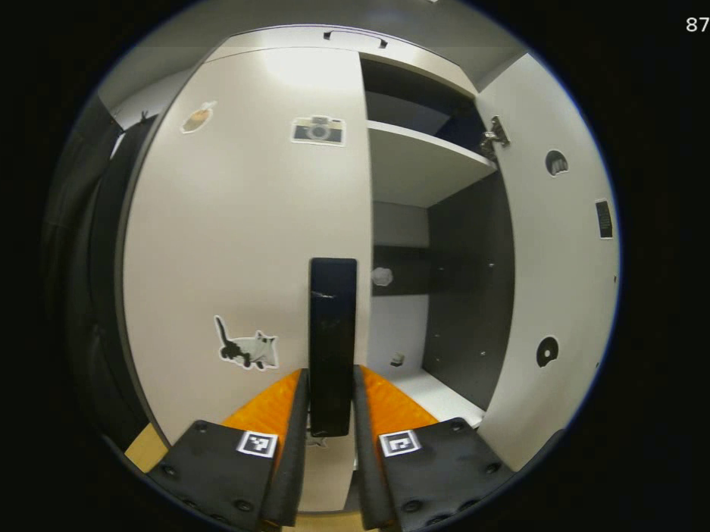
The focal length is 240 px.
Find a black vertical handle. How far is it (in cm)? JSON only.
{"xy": [333, 271], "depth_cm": 14.2}
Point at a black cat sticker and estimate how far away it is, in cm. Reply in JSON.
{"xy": [245, 351], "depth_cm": 17.8}
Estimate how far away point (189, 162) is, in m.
0.18
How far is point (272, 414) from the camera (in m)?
0.09
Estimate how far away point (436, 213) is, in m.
0.46
